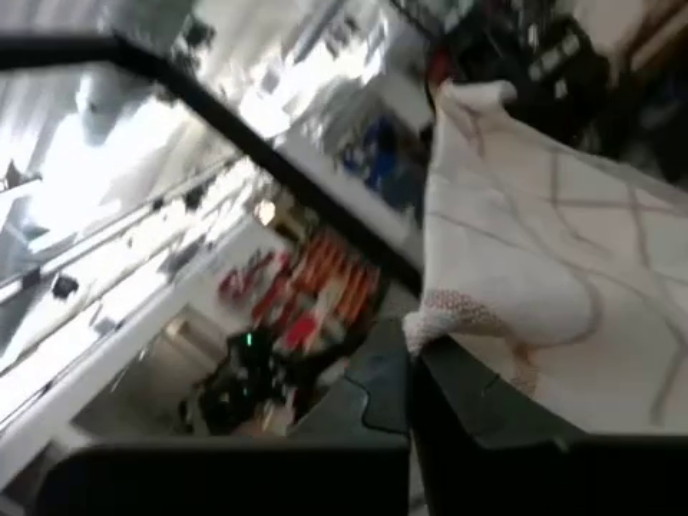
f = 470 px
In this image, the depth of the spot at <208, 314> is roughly 4.65 metres.
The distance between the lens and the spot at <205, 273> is 4.63 metres.
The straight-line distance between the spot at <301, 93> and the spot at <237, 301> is 2.11 metres.
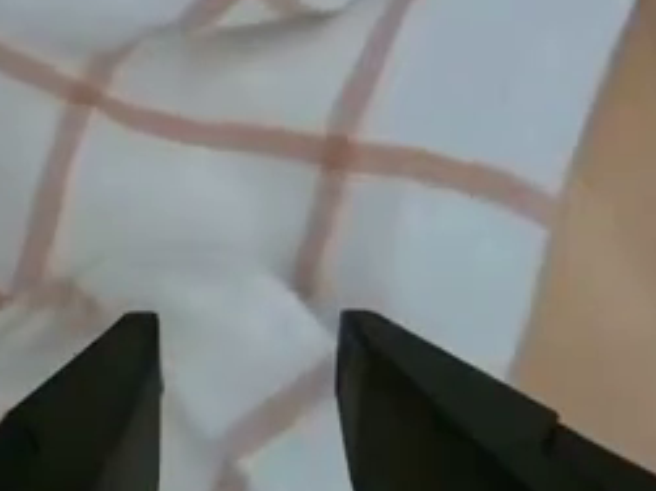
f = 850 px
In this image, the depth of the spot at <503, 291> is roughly 0.19 metres.
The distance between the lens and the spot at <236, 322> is 0.19 metres.
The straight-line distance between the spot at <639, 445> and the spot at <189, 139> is 0.12 metres.
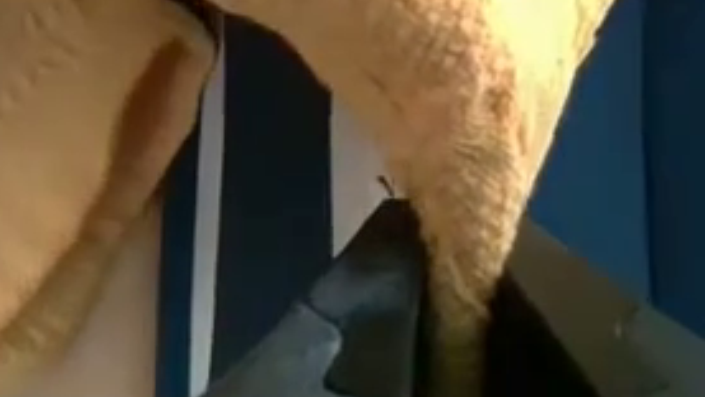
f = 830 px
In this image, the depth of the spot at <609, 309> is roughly 0.07 metres.
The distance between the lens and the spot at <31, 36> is 0.19 metres.
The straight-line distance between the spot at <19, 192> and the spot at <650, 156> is 0.30 metres.
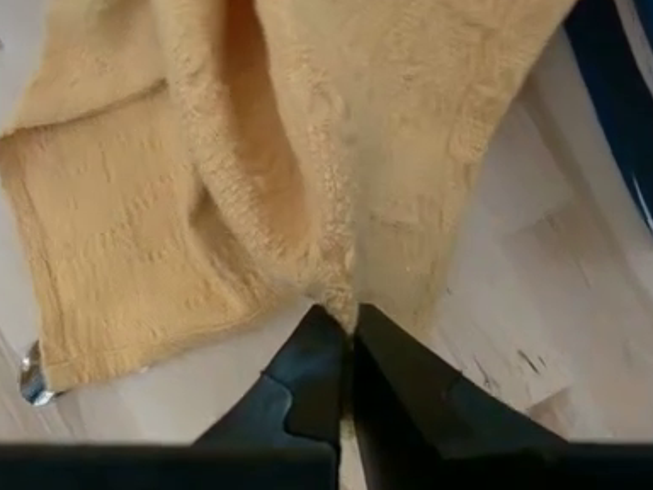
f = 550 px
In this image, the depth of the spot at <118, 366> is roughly 0.30 metres.
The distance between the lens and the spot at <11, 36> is 0.29 metres.
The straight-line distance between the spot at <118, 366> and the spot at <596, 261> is 0.25 metres.
